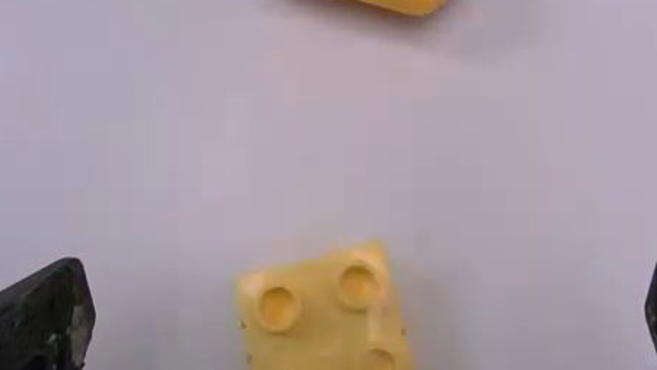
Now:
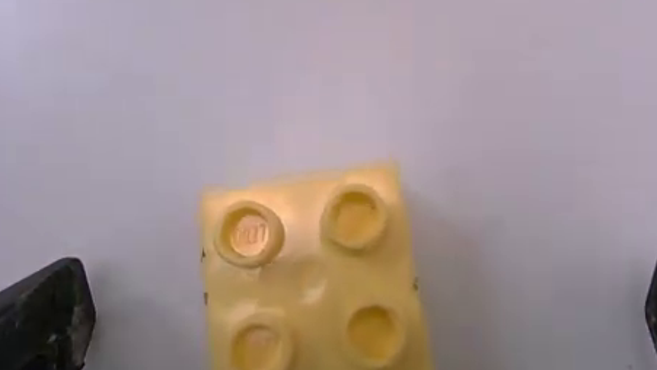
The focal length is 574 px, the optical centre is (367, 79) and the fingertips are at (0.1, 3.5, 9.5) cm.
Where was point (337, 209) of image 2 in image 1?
[342, 281]
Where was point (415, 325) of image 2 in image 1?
[407, 361]
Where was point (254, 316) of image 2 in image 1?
[289, 369]
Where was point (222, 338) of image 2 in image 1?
out of view
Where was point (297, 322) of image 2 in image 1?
[322, 369]
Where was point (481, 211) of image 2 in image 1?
[444, 267]
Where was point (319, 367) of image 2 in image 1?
out of view
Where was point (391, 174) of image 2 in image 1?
[380, 251]
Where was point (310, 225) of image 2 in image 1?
[323, 296]
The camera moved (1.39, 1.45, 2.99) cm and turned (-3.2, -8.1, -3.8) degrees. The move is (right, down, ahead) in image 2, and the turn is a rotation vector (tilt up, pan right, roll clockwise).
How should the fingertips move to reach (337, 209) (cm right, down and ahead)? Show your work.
In image 1: (342, 281)
Lens distortion: small
Without the rotation = (342, 281) rotated by (3.2, 8.1, 3.8) degrees = (411, 247)
Disparity in x = 411 - 337 = 74 px
Pixels from centre = 411 - 367 = 44 px
Depth = (focal length * move right - pixels from centre * move ahead) / disparity = (574 * 1.39 - 44 * 2.99) / 74 = (797.86 - 131.56) / 74 = 666.3 / 74 = 9.0 cm
Right of the camera = (x - centre x) * depth / focal length = (337 - 367) * 9.0 / 574 = -0.5 cm
Down from the camera = (y - centre y) * depth / focal length = (209 - 79) * 9.0 / 574 = 2.0 cm
From the fingertips = (right, down, depth) - fingertips = (-0.5, 2.0, 9.0) - (0.1, 3.5, 9.5) = (-0.6, -1.5, -0.5) cm
Would closing now pinch that exact spot? maybe
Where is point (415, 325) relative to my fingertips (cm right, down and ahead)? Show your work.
In image 1: (407, 361)
Lens distortion: small
Without the rotation = (407, 361) rotated by (3.2, 8.1, 3.8) degrees = (470, 331)
Disparity in x = 470 - 415 = 55 px
Pixels from centre = 470 - 367 = 103 px
Depth = (focal length * move right - pixels from centre * move ahead) / disparity = (574 * 1.39 - 103 * 2.99) / 55 = (797.86 - 307.97) / 55 = 489.89 / 55 = 8.9 cm
Right of the camera = (x - centre x) * depth / focal length = (415 - 367) * 8.9 / 574 = 0.7 cm
Down from the camera = (y - centre y) * depth / focal length = (325 - 79) * 8.9 / 574 = 3.8 cm
From the fingertips = (right, down, depth) - fingertips = (0.7, 3.8, 8.9) - (0.1, 3.5, 9.5) = (0.6, 0.3, -0.6) cm
Would closing now pinch that exact spot? yes
